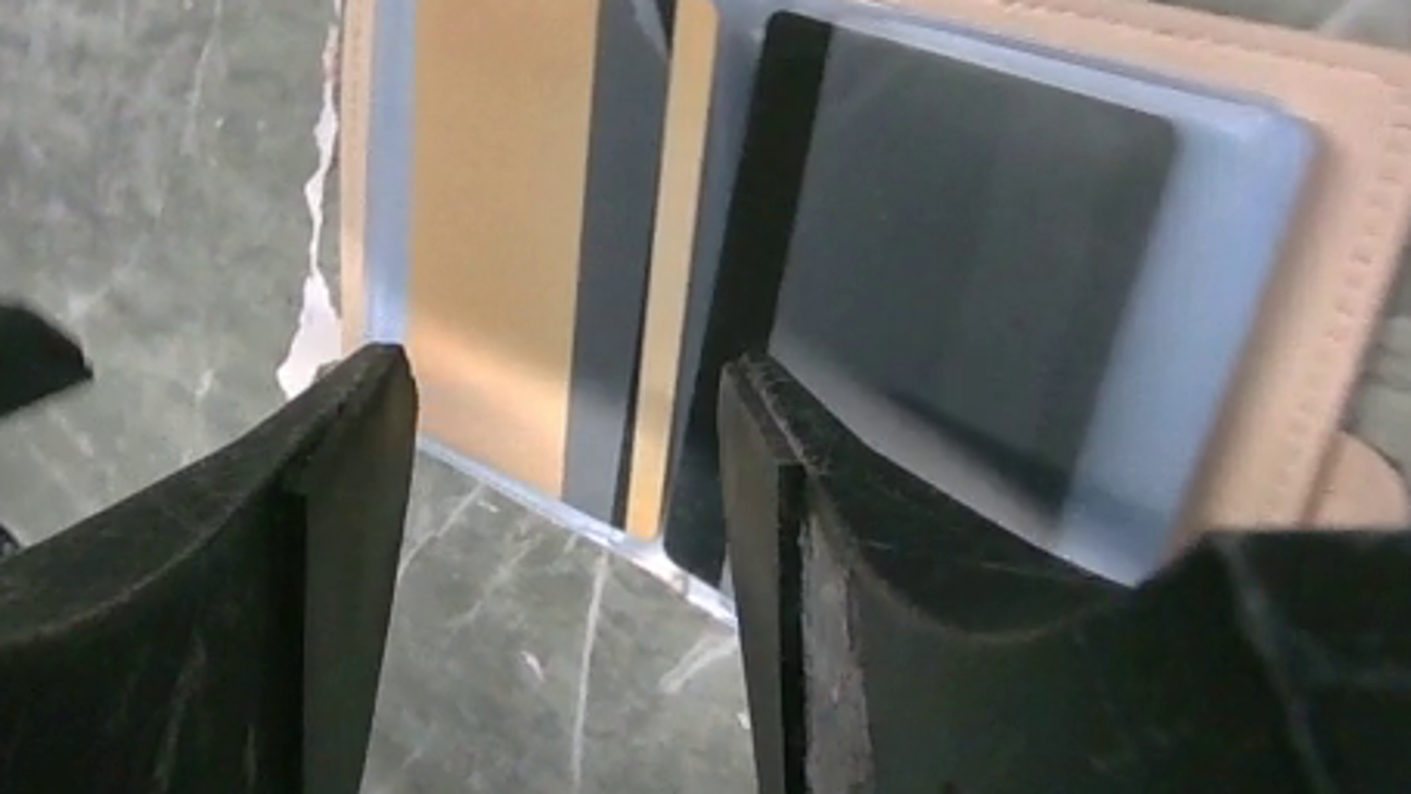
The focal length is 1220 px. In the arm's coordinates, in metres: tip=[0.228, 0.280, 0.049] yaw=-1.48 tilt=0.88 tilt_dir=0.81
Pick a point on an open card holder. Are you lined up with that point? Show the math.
Open card holder: pixel (1369, 113)
Where the gripper would land if it went straight down: (747, 291)
Offset right in the image ≈ 0.073 m
Offset up in the image ≈ 0.034 m
Image right, in the arm's axes = (cos(yaw), sin(yaw)) = (cos(-1.48), sin(-1.48)) = (0.091, -0.996)
Image up, in the arm's axes = (-sin(yaw), cos(yaw)) = (0.996, 0.091)
Move = offset right * image right + offset up * image up = 0.073 * (0.091, -0.996) + 0.034 * (0.996, 0.091) = (0.041, -0.070) m
Goal = tip + move = (0.228, 0.280) + (0.041, -0.070) = (0.269, 0.210) m
Distance to move = sqrt(0.041^2 + (-0.070)^2) = 0.081 m
Lined up (within 0.02 m)? 0.081 >= 0.02, so no
